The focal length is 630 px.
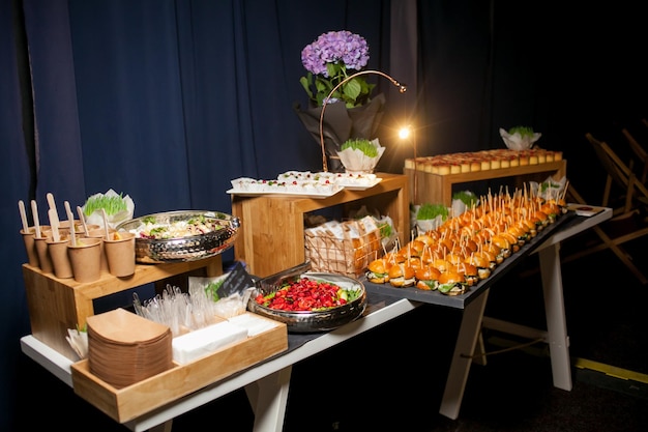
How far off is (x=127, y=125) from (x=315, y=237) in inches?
31.2

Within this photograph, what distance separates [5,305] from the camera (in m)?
1.93

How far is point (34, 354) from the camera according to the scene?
1.48m

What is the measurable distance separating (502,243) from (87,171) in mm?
1427

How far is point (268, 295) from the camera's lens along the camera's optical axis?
1.67m

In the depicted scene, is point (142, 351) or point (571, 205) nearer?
point (142, 351)

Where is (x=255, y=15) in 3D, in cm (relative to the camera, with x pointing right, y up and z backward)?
(-29, 84, -263)

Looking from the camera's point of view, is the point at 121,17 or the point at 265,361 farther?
the point at 121,17

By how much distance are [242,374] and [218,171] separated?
1359 millimetres

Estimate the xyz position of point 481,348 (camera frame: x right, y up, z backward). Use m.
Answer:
(0.75, -0.63, -2.98)

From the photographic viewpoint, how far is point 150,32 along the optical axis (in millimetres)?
2230

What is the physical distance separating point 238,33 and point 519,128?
4.76ft

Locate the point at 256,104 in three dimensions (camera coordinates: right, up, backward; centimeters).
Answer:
(-29, 48, -269)

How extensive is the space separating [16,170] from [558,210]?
6.87ft

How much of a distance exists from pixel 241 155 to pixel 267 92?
12.1 inches

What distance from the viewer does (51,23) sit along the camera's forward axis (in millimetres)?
1950

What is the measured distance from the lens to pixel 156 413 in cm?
119

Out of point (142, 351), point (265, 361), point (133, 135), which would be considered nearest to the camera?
point (142, 351)

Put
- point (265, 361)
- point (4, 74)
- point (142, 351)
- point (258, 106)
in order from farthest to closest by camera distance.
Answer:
point (258, 106) → point (4, 74) → point (265, 361) → point (142, 351)

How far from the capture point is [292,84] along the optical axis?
9.25 ft

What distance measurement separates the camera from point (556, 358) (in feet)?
9.34

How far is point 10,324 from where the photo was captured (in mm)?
1958

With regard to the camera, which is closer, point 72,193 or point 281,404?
point 281,404
